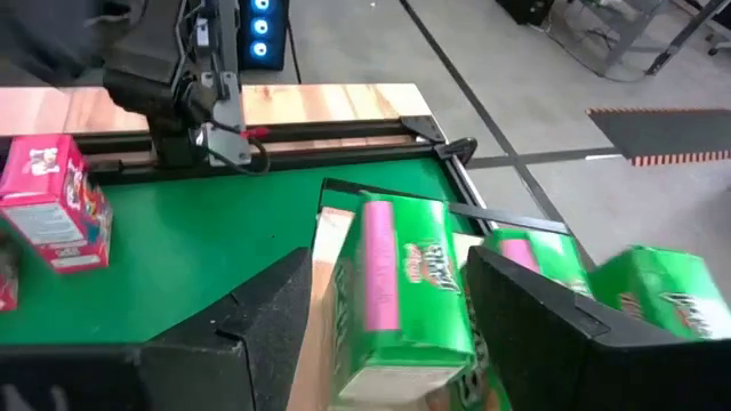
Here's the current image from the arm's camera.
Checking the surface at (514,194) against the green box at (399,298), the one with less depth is the green box at (399,298).
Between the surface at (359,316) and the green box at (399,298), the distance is 16 millimeters.
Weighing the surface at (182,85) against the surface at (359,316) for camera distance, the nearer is the surface at (359,316).
